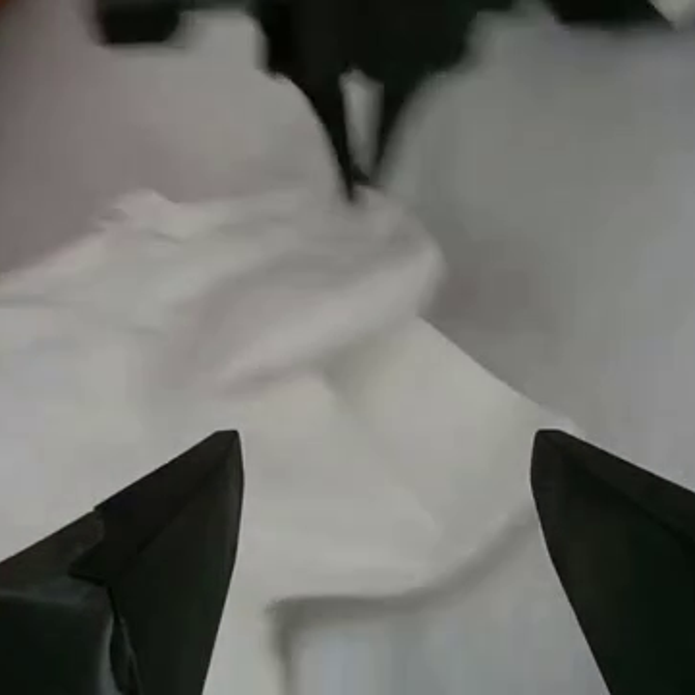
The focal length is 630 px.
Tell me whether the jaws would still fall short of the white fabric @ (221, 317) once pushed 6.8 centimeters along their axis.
Yes.
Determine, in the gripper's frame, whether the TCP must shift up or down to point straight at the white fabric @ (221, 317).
It's down.
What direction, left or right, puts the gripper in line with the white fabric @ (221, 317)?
Left, that's it.
